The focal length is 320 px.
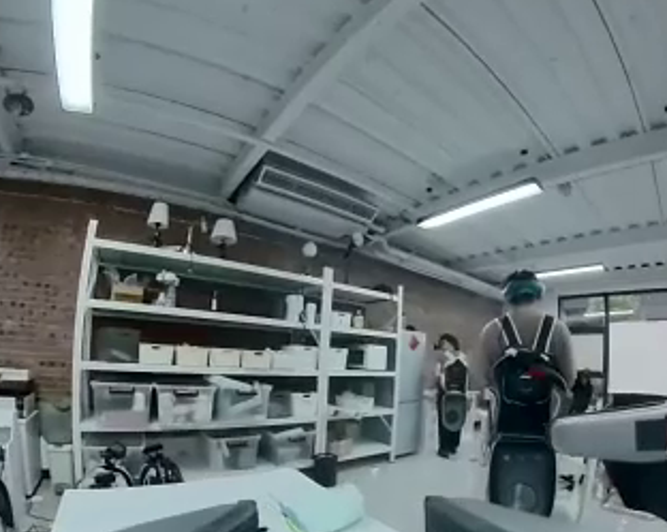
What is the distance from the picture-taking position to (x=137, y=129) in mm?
2460

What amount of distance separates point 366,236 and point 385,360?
1408 mm

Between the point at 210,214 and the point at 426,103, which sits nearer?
the point at 426,103

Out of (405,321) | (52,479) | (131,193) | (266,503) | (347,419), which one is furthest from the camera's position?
(405,321)

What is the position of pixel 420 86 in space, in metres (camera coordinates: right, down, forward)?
(0.549, -1.199, 2.049)

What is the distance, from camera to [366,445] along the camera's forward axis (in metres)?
3.078

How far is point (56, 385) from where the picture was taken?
2.062 m

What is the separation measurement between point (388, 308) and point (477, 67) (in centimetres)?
252.7

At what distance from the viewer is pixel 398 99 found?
2188mm

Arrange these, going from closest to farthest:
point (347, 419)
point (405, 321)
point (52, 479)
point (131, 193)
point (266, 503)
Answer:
point (266, 503) < point (52, 479) < point (131, 193) < point (347, 419) < point (405, 321)

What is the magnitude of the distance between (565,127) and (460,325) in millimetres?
3645

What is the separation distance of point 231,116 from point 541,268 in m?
4.600

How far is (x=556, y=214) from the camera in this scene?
10.886ft

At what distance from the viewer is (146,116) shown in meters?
2.330

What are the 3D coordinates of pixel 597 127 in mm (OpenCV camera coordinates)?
(1907, -1139, 1998)

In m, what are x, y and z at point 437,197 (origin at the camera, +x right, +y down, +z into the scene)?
(1.079, -0.747, 3.384)

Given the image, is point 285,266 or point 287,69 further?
point 285,266

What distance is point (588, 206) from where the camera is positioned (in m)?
3.018

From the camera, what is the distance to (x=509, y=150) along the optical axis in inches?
99.00

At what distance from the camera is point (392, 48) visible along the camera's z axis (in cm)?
179.1

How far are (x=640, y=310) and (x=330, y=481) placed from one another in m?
5.591

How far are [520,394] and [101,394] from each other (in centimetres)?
243.4

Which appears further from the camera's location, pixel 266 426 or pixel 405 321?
pixel 405 321
